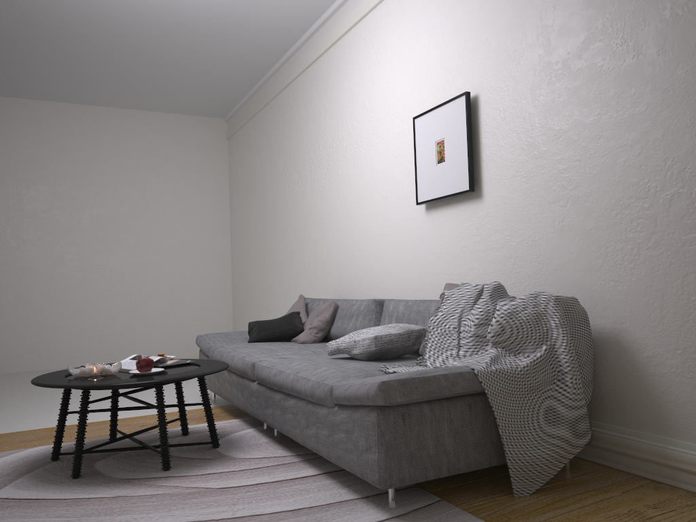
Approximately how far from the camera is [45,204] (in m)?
7.19

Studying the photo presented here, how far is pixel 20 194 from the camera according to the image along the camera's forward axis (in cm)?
707

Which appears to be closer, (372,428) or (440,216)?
(372,428)

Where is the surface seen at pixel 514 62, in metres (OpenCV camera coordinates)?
(0.75, -1.05, 3.17)

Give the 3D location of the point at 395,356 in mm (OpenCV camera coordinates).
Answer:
(125, 495, 3141)

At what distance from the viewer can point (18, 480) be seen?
2.72 m

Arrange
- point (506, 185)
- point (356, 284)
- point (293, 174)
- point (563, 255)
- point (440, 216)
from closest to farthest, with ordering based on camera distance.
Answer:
point (563, 255), point (506, 185), point (440, 216), point (356, 284), point (293, 174)

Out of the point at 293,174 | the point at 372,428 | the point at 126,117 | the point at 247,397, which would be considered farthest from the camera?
the point at 126,117

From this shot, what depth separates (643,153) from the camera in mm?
2489

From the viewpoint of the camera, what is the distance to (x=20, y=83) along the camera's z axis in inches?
262

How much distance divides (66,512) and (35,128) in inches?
244

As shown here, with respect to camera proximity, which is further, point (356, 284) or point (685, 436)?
point (356, 284)

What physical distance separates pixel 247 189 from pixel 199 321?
1888 millimetres

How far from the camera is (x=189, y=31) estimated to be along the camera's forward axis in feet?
18.0

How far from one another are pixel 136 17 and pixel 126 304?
3717mm

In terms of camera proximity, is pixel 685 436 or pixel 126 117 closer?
pixel 685 436

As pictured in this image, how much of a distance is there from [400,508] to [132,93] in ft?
20.9

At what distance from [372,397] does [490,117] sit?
189 centimetres

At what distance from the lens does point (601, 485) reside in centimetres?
241

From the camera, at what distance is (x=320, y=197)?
546cm

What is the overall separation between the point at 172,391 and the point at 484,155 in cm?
344

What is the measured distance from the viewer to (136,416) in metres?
4.10

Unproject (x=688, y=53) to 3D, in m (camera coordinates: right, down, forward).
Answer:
(1.21, -0.80, 2.31)
